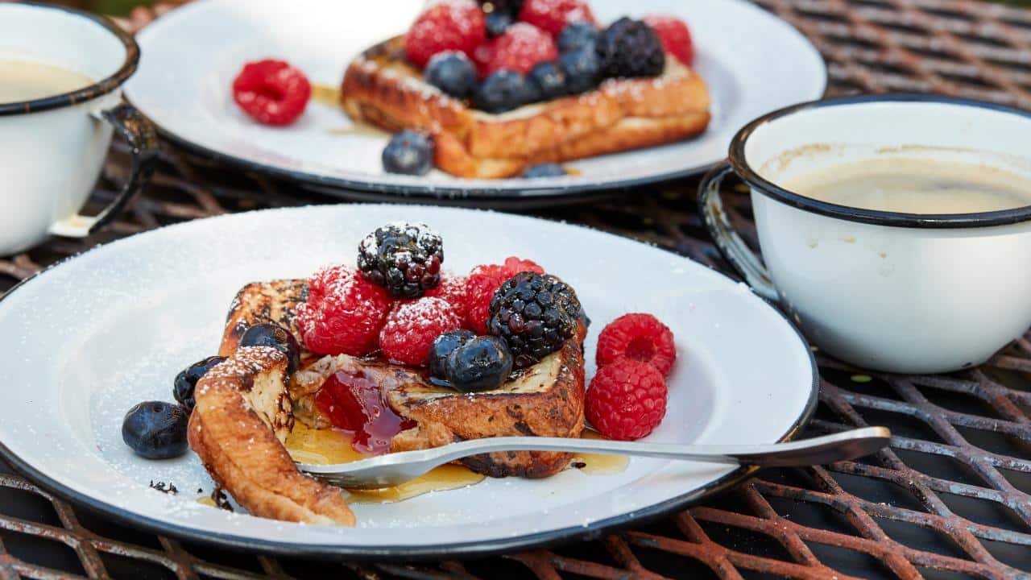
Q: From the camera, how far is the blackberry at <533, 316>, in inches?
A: around 19.0 inches
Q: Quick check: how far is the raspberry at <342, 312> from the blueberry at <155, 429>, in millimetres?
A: around 67 millimetres
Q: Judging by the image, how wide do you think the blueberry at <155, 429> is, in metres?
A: around 0.018 metres
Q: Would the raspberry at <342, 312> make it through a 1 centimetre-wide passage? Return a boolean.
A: false
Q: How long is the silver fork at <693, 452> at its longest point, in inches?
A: around 6.1 inches
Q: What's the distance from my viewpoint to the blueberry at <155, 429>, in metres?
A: around 0.464 metres
